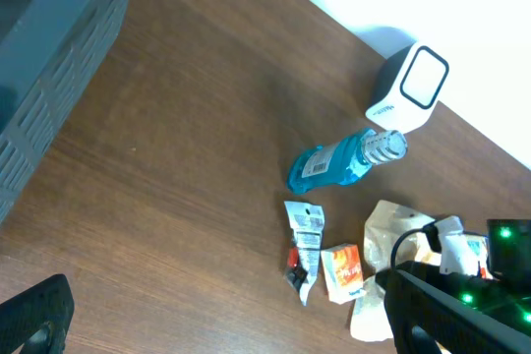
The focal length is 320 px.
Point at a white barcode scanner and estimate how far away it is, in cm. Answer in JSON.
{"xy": [414, 70], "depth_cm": 49.7}
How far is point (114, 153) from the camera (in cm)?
38.6
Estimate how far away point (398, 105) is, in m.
0.502
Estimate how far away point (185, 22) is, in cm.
44.7
